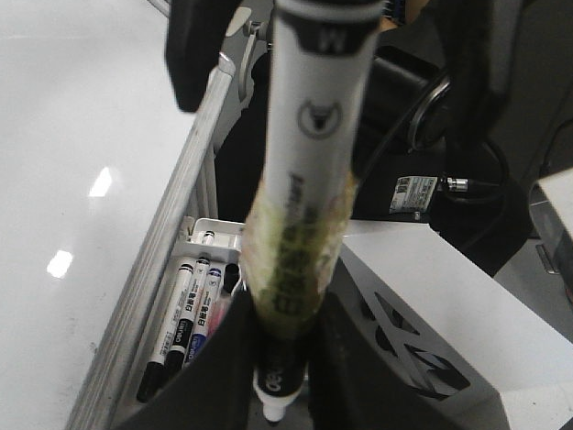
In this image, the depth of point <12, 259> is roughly 229 millimeters.
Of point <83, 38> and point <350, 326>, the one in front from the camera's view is point <350, 326>.
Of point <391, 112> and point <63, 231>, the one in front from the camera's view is point <63, 231>.
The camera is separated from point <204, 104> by 438 millimeters.
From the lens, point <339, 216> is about 77 millimeters away.
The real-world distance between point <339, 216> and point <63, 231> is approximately 228 millimeters.
